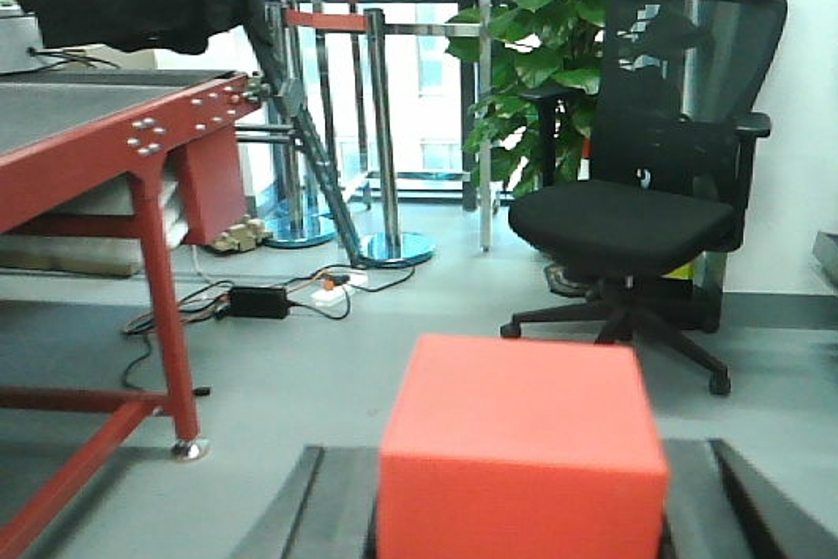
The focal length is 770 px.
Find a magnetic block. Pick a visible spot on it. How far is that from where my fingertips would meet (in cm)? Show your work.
Where the fingertips would meet: pixel (506, 471), depth ≈ 12.0 cm
Magnetic block: pixel (524, 474), depth ≈ 8.7 cm
Forward = object depth - fingertip depth = 8.7 - 12.0 = -3.3 cm
Right of the fingertips ≈ 0.2 cm
Down from the fingertips ≈ -0.8 cm
Total distance = √(forward² + right² + down²) = √((-3.3)² + 0.2² + (-0.8)²) = 3.4 cm
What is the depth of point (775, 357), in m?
2.205
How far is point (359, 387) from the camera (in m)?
2.074
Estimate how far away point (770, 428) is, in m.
1.870
